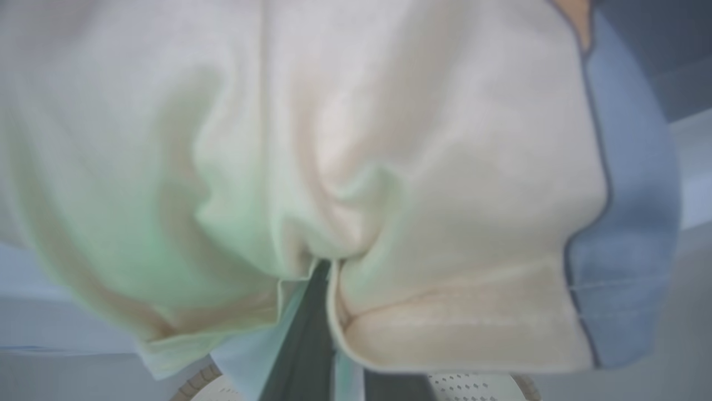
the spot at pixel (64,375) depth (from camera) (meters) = 0.265
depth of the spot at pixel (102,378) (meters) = 0.271
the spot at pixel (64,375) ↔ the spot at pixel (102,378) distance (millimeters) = 39
